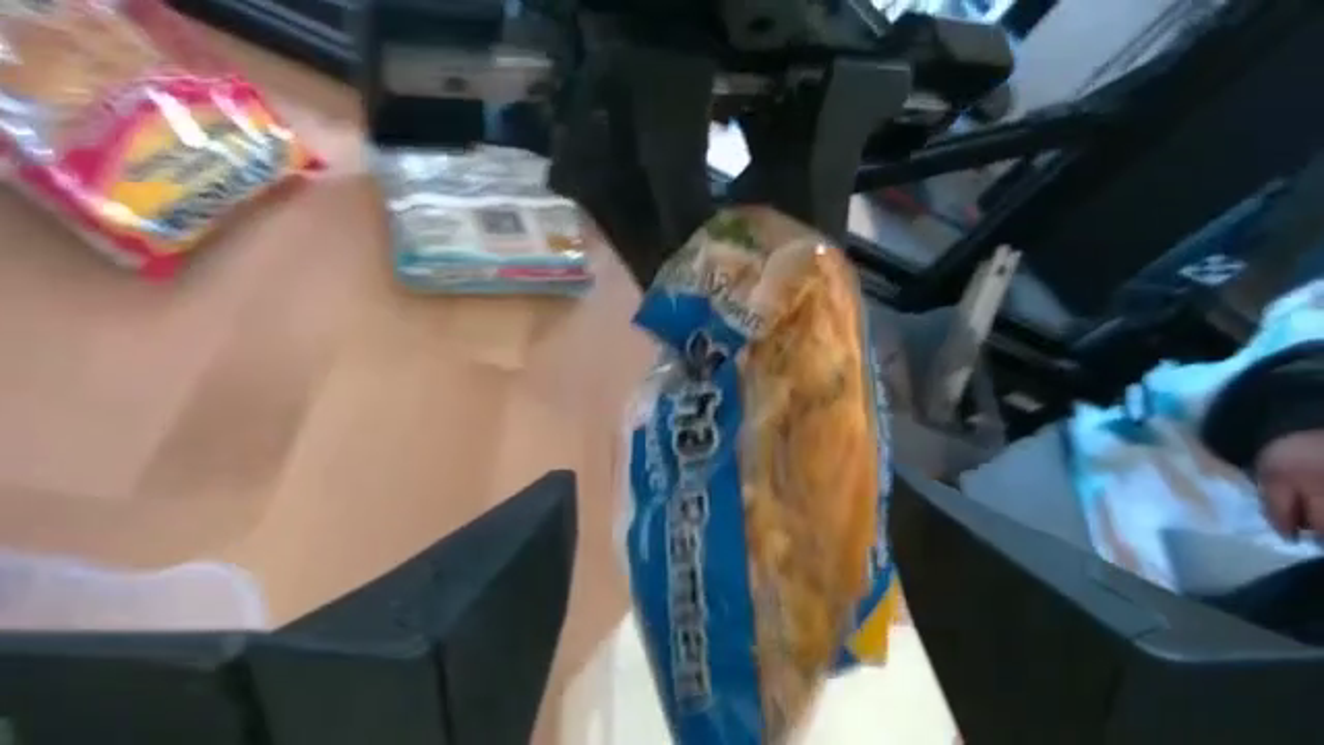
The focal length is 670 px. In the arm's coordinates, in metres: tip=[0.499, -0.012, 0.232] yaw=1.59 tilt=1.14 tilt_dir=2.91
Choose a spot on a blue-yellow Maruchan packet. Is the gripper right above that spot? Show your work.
Blue-yellow Maruchan packet: at (774, 609)
Going straight down, the gripper lands: below the image
Offset right in the image: about 0.020 m
Offset up in the image: about -0.008 m, after correcting for the viewing angle (in raw pixels, the point is above the landing spot)
Image right, in the arm's axes = (cos(yaw), sin(yaw)) = (cos(1.59), sin(1.59)) = (-0.019, 1.000)
Image up, in the arm's axes = (-sin(yaw), cos(yaw)) = (-1.000, -0.019)
Move = offset right * image right + offset up * image up = 0.020 * (-0.019, 1.000) + (-0.008) * (-1.000, -0.019) = (0.008, 0.020) m
New position = tip + move = (0.499, -0.012) + (0.008, 0.020) = (0.507, 0.008) m
Length of the move = sqrt(0.008^2 + 0.020^2) = 0.022 m
Lined up (within 0.02 m)? 0.022 >= 0.02, so no
